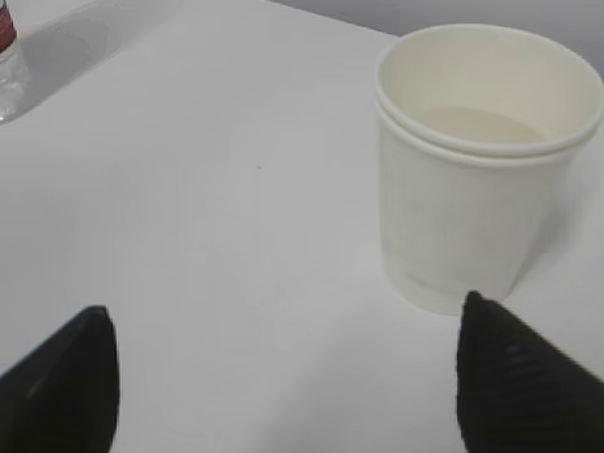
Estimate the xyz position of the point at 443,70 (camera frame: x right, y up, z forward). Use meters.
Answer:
(0.053, 0.059, 0.240)

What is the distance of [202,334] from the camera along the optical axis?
9.66 inches

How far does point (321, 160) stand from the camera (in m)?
0.323

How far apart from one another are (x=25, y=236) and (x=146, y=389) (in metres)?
0.104

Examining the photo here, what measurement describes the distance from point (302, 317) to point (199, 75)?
0.194m

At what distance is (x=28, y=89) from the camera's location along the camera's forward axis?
1.215 feet

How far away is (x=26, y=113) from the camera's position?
35.7 centimetres

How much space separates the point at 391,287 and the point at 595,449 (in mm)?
186

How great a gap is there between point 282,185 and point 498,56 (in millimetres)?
118

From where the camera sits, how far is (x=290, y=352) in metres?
0.238

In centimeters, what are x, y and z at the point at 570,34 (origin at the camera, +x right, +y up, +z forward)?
(15.9, 11.4, 38.2)

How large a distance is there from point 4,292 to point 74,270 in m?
0.028

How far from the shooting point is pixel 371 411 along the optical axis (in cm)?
22.1

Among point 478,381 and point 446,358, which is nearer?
point 478,381

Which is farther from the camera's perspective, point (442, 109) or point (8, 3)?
point (8, 3)

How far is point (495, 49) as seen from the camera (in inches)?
9.20

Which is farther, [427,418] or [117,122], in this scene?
[117,122]

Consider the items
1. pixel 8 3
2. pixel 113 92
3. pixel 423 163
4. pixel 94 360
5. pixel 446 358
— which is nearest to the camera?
pixel 94 360

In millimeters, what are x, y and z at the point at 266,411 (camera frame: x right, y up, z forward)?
(-12, -63, 221)

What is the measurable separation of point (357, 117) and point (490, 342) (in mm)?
257

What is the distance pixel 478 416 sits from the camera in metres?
0.108

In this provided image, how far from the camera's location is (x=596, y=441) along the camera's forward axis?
7.5 cm

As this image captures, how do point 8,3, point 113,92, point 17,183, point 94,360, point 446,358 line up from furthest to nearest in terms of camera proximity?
point 8,3, point 113,92, point 17,183, point 446,358, point 94,360
